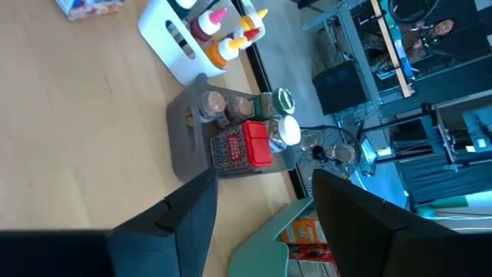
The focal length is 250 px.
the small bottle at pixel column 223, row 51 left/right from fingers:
4.0 centimetres left
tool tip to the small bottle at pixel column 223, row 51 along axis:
26.6 centimetres
